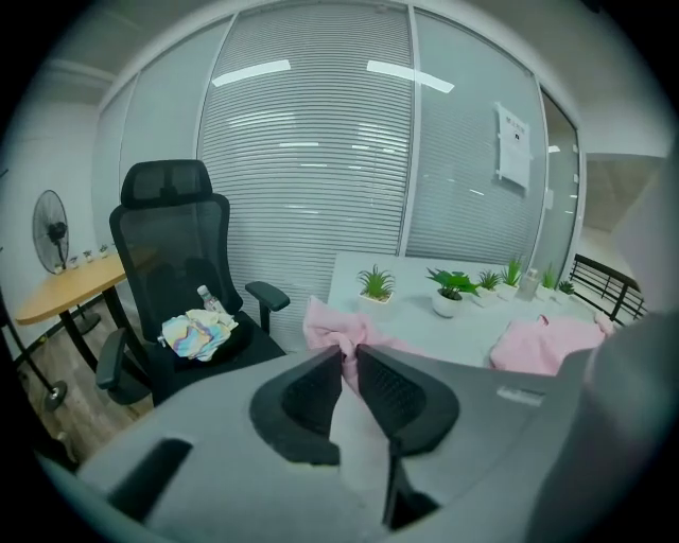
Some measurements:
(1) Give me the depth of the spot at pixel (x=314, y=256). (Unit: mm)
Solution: Maybe 759mm.
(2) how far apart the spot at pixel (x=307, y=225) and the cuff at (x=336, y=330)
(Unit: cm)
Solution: I get 65.8cm.
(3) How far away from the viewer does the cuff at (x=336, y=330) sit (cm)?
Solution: It's roughly 12.1cm from the lens.
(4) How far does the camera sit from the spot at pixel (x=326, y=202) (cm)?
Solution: 67.4cm or so.
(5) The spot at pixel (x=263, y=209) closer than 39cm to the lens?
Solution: Nope
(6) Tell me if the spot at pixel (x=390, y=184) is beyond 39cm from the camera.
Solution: Yep
